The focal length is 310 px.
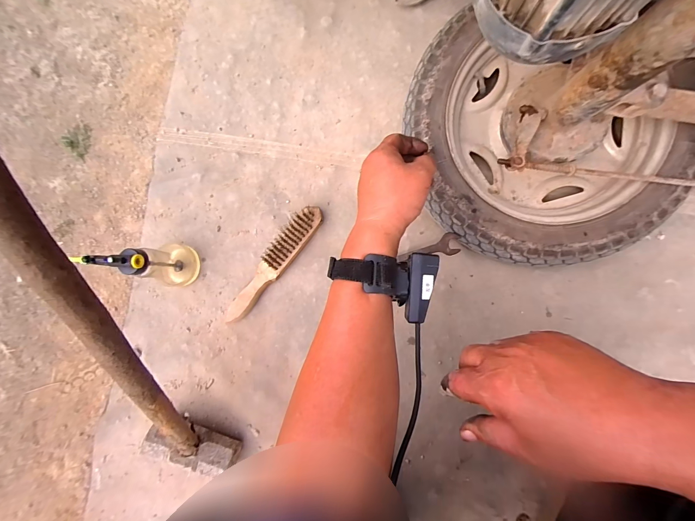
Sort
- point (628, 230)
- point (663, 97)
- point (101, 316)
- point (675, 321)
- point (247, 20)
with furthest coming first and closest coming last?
point (247, 20)
point (675, 321)
point (628, 230)
point (663, 97)
point (101, 316)

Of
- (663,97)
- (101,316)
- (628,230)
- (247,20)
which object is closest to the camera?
(101,316)

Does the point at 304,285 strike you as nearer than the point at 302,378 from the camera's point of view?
No

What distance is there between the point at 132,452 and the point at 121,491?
0.07 metres

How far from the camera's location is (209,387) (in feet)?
1.85

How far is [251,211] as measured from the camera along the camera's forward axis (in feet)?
1.88

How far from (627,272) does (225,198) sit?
708mm

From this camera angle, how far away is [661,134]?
0.45m

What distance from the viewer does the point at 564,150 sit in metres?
0.45

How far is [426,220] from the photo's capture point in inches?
21.09

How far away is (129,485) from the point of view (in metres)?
0.56

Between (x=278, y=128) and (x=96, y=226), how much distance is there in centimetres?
39.2

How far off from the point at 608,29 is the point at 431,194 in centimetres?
25.6

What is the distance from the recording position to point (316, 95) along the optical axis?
573 mm

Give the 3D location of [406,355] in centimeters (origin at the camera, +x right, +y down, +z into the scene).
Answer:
(10.2, 16.5, 53.3)

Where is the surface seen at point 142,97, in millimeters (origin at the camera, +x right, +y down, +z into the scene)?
(-397, -317, 595)

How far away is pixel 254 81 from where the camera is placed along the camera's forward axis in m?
0.59

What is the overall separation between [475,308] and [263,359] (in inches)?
15.30

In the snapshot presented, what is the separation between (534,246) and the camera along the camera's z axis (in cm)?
46.0

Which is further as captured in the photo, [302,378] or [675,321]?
[675,321]

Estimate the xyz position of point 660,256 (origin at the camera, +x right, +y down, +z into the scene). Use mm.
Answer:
(516, -6, 505)

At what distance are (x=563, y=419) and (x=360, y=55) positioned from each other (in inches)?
24.44

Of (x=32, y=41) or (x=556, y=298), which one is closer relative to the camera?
(x=556, y=298)
